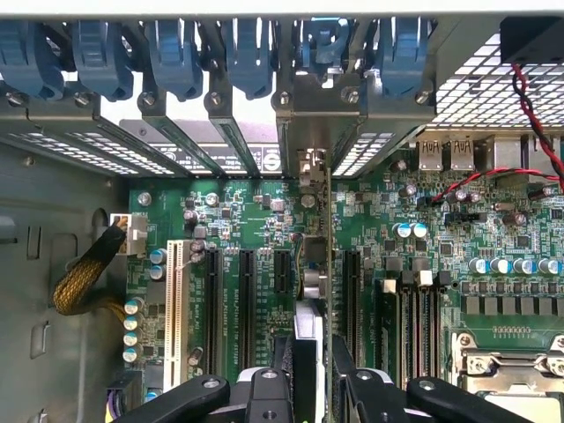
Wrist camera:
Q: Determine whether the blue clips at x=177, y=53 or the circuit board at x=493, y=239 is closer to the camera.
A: the blue clips
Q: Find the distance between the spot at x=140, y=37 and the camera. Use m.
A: 0.093 m
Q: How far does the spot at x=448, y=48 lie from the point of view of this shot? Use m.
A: 0.094 m
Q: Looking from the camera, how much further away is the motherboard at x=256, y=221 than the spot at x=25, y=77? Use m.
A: 0.119 m
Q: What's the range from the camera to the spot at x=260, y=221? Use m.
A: 0.212 m
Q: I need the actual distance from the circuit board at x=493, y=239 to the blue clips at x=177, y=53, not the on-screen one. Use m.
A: 0.203 m
